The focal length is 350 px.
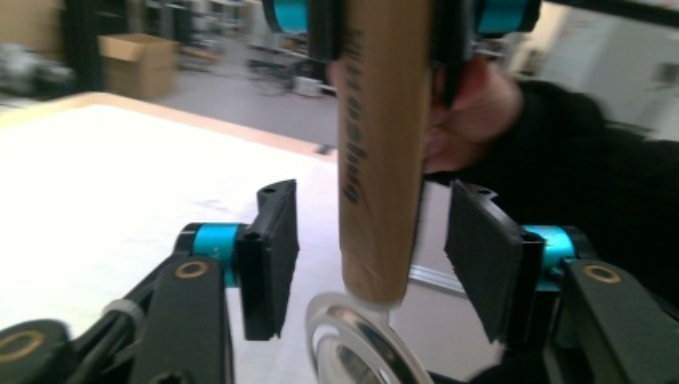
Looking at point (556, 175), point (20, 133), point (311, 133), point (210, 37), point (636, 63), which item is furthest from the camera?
point (210, 37)

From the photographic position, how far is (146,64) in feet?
7.52

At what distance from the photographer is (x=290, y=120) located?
8.805 feet

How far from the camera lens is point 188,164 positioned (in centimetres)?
44.5

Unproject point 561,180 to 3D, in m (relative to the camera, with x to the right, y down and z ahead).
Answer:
(0.145, -0.007, 0.224)

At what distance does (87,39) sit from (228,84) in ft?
7.18

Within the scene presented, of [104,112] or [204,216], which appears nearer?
[204,216]

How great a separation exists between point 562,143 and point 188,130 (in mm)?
500

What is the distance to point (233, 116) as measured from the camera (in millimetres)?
2508

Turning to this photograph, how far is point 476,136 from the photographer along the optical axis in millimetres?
206

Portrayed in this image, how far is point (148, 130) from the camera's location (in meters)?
0.51

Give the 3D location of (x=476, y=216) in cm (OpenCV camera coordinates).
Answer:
(3.5, 0.7, 8.7)

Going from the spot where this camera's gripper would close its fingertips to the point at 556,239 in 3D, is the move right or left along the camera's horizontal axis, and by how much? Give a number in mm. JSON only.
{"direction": "right", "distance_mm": 37}

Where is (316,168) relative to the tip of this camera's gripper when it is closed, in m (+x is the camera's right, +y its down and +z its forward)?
(-0.043, -0.039, 0.400)

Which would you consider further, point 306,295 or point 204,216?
point 204,216

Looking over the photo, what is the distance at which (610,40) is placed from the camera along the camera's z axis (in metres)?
3.21

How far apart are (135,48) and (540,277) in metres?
2.64

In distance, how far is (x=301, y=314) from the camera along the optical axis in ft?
0.89

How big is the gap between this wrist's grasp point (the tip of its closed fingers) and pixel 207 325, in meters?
0.07

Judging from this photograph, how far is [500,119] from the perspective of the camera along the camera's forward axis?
0.20 metres

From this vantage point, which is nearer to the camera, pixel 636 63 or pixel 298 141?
pixel 298 141

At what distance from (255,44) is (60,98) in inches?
107.02

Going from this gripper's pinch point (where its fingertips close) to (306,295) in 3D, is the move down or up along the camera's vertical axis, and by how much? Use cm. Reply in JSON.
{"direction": "down", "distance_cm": 8.1}

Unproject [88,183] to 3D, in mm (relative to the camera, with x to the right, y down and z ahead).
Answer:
(-265, -8, 366)

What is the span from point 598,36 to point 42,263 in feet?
13.96

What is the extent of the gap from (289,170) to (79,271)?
27.4cm

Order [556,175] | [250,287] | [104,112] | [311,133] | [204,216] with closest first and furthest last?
[250,287] < [556,175] < [204,216] < [104,112] < [311,133]
